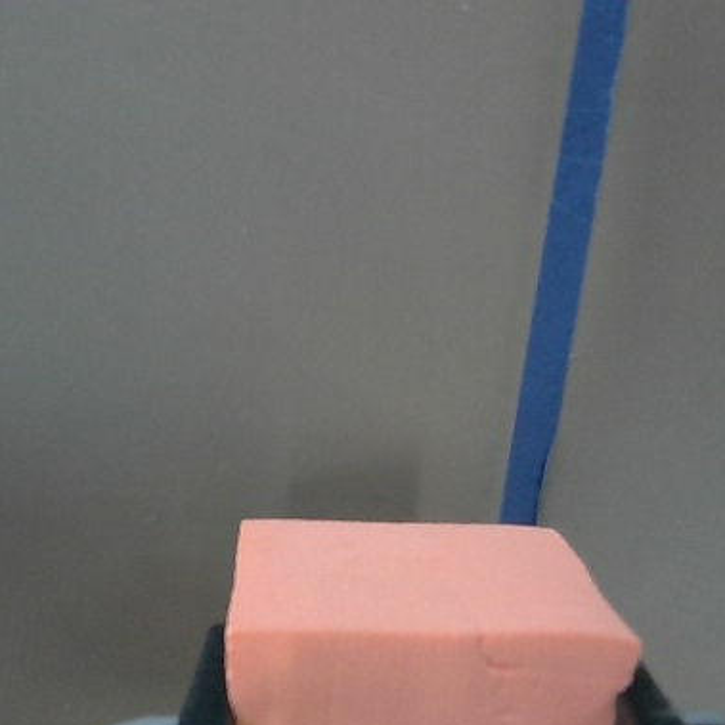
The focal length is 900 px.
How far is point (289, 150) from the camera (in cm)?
18.2
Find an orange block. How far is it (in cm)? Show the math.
Location: (429, 674)
Opposite edges: (236, 719), (613, 719)
Size in pixels = 613 - 236 = 377 px
Real size ≈ 5.4 cm
Distance from the camera = focal length * real size / size in pixels = 900 * 5.4 / 377 = 12.9 cm
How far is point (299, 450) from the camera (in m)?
0.19
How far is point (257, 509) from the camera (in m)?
0.20
